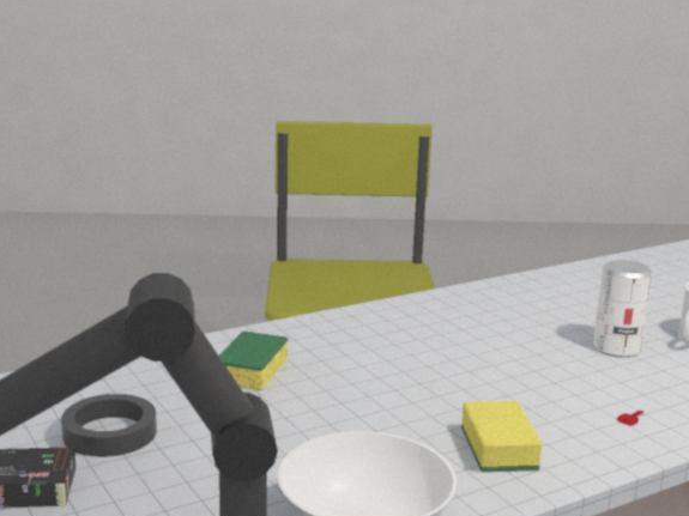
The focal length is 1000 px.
> Tell me how far into the scene the sponge at pixel (501, 436) sits, measured from the camera. A rough figure will do. Don't use digits.
one thousand eighty-two millimetres
> I need to know: is the surface at (14, 457) over 2000 millimetres from the camera? Yes or no?
no
> distance the surface at (429, 465) and the box at pixel (24, 478)
A rough figure will do. Don't use digits.
four hundred five millimetres
> Give me the depth of the box at pixel (24, 478). A rough figure will do. Don't use digits.
nine hundred eighty-seven millimetres
> Along the viewing direction, how far away is the surface at (429, 465)? A rough figure will do. Don't use digits.
one thousand six millimetres
> Out of the surface at (336, 453) and the surface at (64, 402), which is closer in?
the surface at (336, 453)
